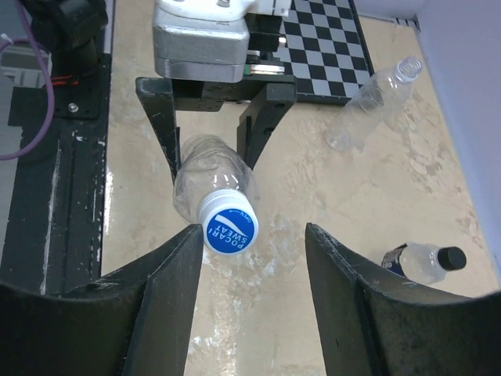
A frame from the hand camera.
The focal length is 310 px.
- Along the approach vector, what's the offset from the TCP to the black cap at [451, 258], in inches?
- ~4.0 in
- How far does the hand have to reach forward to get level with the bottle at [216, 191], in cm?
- ~2.6 cm
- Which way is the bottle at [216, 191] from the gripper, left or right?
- Left
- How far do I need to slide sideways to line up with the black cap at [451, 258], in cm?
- Right by 24.6 cm
